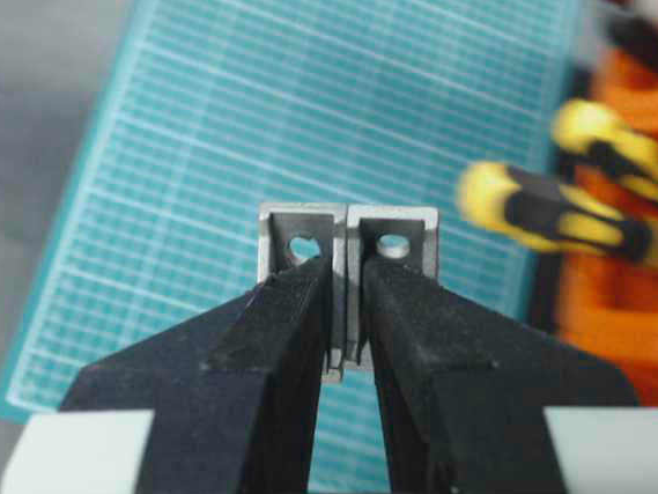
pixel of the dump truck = not visible
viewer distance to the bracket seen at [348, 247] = 13.9 cm
